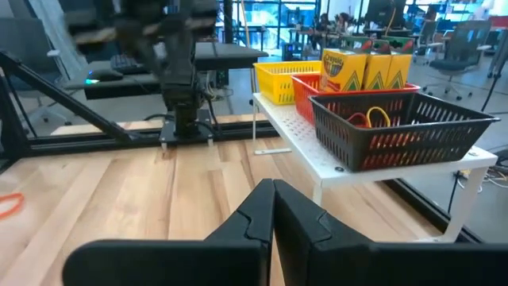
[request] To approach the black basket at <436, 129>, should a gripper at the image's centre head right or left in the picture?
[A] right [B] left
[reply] A
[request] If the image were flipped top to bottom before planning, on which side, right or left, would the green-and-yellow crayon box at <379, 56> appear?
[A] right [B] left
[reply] A
